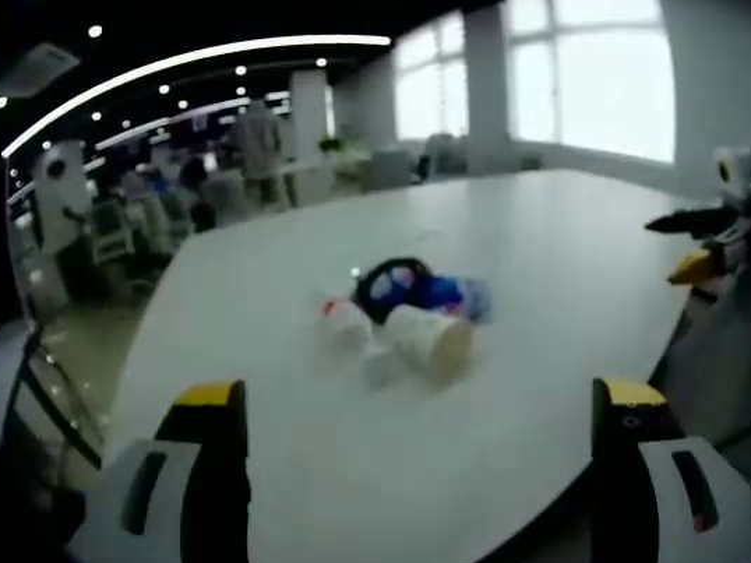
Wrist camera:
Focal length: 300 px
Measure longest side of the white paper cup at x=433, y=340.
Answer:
roughly 98 mm
